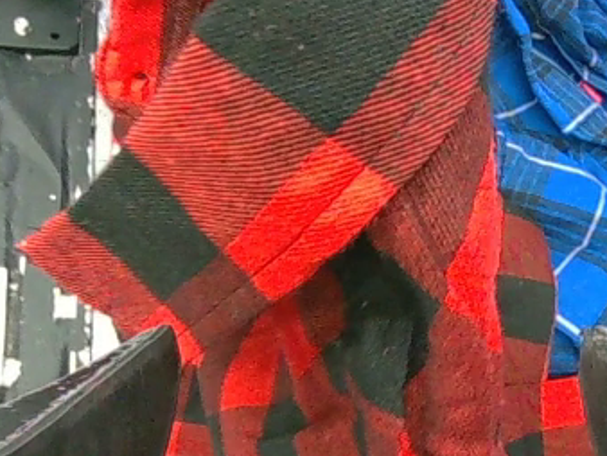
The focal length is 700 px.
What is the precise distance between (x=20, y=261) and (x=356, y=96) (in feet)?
1.22

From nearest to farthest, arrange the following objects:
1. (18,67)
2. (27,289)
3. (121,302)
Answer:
(121,302) → (27,289) → (18,67)

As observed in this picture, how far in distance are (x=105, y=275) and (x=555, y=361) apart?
13.69 inches

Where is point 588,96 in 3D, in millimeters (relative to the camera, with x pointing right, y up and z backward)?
(235, 109, -562)

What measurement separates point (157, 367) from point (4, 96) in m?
0.40

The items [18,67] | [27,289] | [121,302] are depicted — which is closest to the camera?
[121,302]

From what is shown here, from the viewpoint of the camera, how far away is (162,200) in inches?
5.97

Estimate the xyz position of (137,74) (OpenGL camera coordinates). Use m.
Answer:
(-0.046, 0.043, -0.205)

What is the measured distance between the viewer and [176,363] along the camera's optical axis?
0.504 feet

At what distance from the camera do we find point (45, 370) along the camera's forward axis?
42.6cm

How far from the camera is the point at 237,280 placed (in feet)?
0.51

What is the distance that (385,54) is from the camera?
0.400ft

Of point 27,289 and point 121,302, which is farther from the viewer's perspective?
point 27,289

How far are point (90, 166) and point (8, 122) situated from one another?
58mm

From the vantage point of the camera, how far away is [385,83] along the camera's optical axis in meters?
0.12

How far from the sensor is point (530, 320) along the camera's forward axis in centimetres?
43.1

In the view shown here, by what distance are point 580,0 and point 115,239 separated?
0.51 meters

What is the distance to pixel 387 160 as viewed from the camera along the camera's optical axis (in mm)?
128

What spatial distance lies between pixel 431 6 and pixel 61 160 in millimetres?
402

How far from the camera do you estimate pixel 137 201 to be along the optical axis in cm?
15.6

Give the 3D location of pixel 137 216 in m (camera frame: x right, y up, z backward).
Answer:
(-0.036, 0.002, -0.158)

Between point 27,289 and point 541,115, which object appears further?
point 541,115
